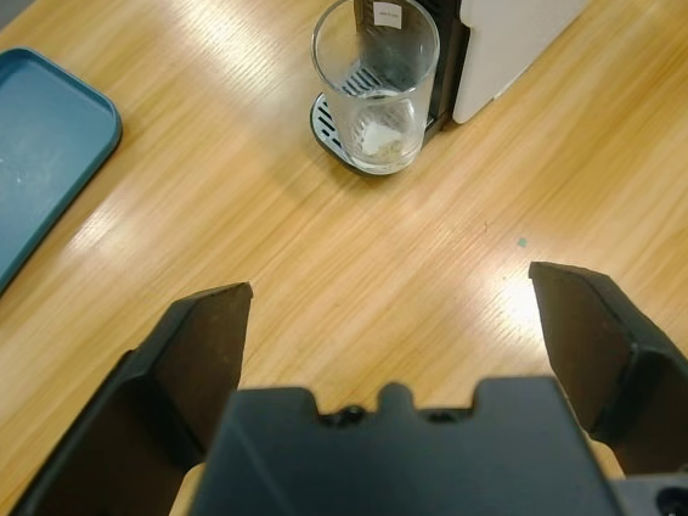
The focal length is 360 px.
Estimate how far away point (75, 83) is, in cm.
31.4
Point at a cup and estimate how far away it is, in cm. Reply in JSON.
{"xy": [374, 43], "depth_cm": 25.2}
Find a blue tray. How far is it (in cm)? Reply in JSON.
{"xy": [54, 129], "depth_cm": 31.4}
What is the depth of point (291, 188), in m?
0.305
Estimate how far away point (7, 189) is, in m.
0.306
